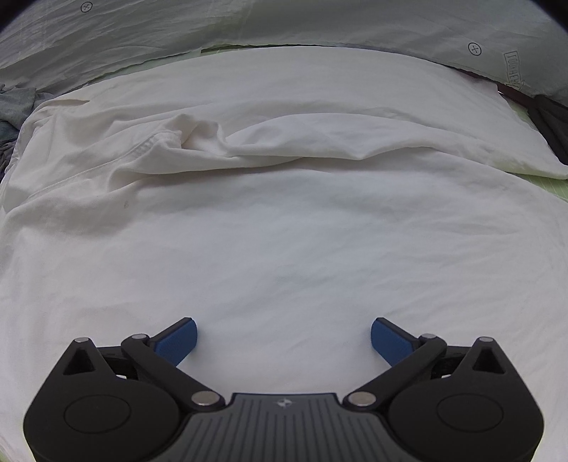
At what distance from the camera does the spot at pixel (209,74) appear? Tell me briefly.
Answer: Close to 27.7 cm.
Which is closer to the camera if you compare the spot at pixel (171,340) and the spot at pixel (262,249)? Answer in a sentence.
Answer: Pretty sure it's the spot at pixel (171,340).
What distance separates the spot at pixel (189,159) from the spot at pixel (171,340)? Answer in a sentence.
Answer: It's about 12.5 cm.
